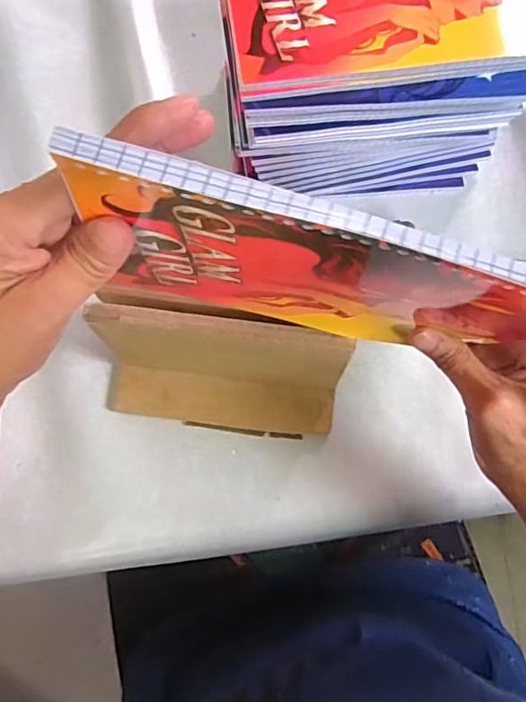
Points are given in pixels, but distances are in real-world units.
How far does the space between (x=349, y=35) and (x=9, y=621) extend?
121.2cm

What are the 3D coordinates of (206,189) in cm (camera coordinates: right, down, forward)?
(-1.6, -4.7, 15.7)

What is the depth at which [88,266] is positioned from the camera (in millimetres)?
208

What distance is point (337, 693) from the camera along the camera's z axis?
1.024 feet

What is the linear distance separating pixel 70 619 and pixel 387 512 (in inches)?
38.86

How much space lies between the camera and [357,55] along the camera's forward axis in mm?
336

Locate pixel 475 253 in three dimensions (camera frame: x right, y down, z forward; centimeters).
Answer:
(6.8, -3.1, 16.9)

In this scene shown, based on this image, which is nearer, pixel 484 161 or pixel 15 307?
pixel 15 307

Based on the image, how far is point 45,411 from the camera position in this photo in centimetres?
40.6

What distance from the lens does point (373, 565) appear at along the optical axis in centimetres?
52.3

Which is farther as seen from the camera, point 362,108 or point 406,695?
point 362,108

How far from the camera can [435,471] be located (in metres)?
0.398

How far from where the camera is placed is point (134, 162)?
0.154 meters

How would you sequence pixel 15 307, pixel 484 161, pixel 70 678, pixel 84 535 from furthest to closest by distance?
pixel 70 678 → pixel 484 161 → pixel 84 535 → pixel 15 307

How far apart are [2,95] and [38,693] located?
1.129 metres

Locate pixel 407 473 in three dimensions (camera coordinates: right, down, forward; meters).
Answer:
(0.107, 0.089, 0.400)

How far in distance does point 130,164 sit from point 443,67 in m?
0.280

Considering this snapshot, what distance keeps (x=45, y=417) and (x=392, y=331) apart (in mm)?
260

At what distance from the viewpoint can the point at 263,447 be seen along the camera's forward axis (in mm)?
401

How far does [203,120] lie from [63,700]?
1.268 m

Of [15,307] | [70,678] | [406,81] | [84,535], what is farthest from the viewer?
[70,678]

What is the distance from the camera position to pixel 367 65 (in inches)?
13.30
